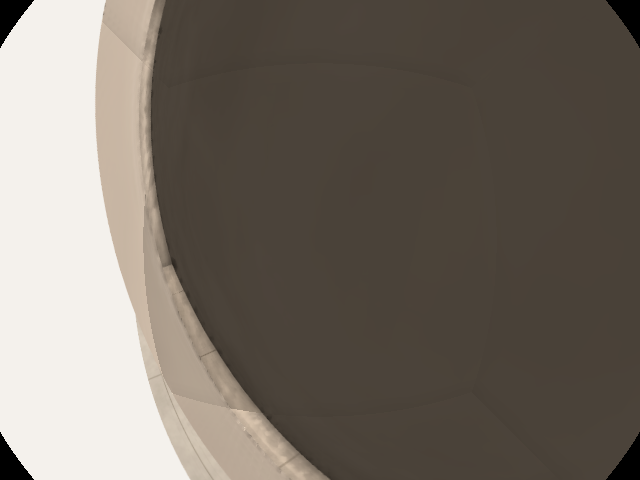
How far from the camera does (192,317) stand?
1415 millimetres

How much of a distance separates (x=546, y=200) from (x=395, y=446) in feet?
0.98

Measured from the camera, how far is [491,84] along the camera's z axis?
0.209 feet

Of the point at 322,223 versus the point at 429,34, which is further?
the point at 322,223

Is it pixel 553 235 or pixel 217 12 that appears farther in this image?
pixel 217 12

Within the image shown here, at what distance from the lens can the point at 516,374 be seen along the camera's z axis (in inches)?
3.21

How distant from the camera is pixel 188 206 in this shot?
1.799 ft

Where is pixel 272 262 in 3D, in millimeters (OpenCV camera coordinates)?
(-54, 26, 251)

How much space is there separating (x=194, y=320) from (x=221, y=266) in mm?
1312

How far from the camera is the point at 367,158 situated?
0.13 metres

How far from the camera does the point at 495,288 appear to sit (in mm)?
90

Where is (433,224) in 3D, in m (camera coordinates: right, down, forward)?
(0.061, -0.008, 0.110)

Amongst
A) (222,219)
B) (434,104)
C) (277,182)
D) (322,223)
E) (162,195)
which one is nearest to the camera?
(434,104)

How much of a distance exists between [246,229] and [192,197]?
12.27 inches

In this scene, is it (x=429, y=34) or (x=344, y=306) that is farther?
(x=344, y=306)

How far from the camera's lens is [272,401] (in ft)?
1.75

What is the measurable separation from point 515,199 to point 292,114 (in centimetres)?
16.5

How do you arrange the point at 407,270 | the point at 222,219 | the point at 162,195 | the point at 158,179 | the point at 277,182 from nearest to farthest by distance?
the point at 407,270 → the point at 277,182 → the point at 222,219 → the point at 162,195 → the point at 158,179

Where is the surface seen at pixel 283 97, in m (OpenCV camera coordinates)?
(-0.031, -0.122, 0.164)

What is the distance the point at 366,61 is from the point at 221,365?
141.5cm

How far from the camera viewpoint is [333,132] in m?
0.14

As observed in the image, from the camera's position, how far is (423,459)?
0.15m

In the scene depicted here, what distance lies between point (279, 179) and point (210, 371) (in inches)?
50.91
